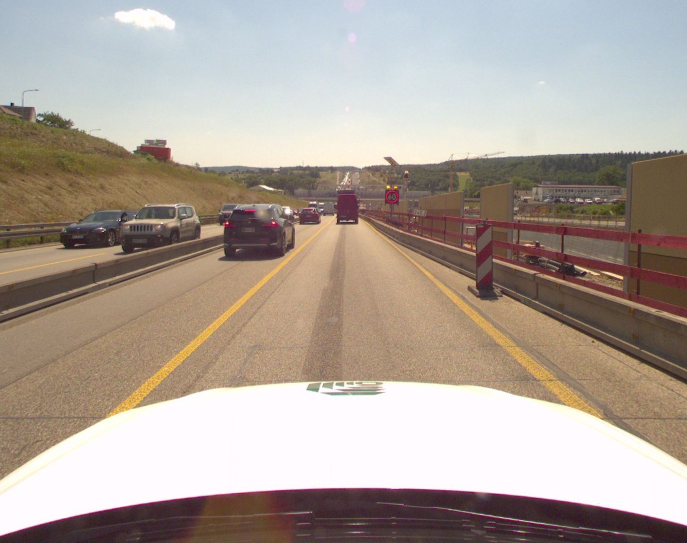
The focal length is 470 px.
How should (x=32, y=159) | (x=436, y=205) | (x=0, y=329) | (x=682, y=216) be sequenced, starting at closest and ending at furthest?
(x=0, y=329) < (x=682, y=216) < (x=32, y=159) < (x=436, y=205)

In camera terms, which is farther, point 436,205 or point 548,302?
point 436,205

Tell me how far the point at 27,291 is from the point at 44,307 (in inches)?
16.2

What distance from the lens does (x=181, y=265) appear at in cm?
1254

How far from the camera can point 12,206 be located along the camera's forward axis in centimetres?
2553

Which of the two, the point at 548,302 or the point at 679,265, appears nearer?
the point at 548,302

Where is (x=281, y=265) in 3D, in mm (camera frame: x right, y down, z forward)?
(-1626, -185, 12254)

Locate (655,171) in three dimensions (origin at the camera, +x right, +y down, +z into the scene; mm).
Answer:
(8202, -2604, 12191)

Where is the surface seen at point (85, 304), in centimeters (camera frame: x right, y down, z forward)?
(-421, 51, 772)

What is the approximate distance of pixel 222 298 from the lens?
26.0 ft

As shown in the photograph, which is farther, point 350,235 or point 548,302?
point 350,235

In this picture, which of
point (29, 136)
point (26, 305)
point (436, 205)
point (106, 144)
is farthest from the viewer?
point (106, 144)

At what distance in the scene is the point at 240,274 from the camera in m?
10.7

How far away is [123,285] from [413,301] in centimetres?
583

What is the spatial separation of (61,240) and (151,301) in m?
16.6

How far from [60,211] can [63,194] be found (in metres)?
3.58

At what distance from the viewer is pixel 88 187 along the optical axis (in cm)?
3702

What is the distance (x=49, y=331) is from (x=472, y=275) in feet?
24.6

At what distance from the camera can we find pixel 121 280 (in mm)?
9793

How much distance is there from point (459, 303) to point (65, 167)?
3909 centimetres

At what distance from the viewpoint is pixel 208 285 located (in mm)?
9336

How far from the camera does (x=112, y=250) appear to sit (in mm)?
17349

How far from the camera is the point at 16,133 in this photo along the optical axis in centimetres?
4872
